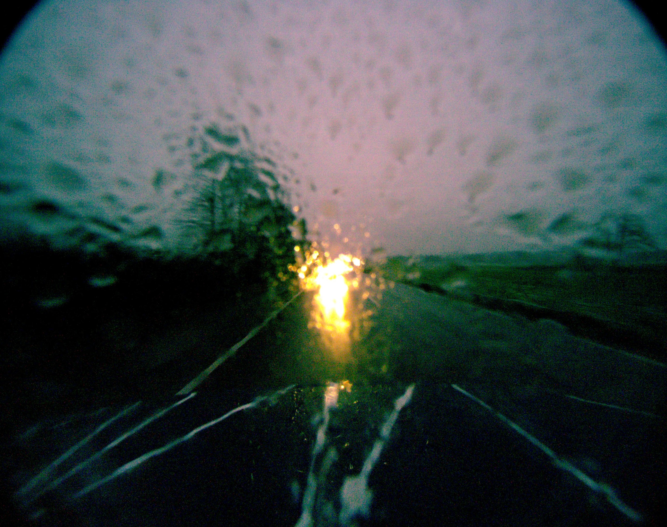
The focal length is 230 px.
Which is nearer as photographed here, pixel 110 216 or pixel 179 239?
pixel 110 216

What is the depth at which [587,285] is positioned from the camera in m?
24.3

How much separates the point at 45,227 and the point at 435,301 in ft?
45.7

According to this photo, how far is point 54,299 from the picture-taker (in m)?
6.10

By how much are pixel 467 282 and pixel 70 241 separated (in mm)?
32472

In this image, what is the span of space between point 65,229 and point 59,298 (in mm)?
1836

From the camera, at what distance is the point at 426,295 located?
1248cm

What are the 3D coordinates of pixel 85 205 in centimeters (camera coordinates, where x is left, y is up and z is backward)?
(783, 191, -737)

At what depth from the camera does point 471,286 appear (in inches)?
948

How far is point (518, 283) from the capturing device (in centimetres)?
2647

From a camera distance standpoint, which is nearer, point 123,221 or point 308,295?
point 123,221

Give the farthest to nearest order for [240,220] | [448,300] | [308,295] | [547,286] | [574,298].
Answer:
[240,220] → [547,286] → [574,298] → [308,295] → [448,300]

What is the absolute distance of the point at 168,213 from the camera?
2143 centimetres

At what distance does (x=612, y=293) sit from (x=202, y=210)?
115 ft

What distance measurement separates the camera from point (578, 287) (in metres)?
23.0

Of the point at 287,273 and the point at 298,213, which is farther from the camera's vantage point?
the point at 298,213

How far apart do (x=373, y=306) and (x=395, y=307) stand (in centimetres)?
83

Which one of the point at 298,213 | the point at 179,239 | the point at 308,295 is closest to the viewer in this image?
the point at 308,295

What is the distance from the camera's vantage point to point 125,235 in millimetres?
7967

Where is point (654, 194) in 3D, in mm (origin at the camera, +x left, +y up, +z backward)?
(-1845, 412, -1352)

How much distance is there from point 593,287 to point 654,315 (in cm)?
1498

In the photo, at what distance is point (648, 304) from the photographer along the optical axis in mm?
13904

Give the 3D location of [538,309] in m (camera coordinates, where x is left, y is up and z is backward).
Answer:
(-10.55, -2.26, -12.10)
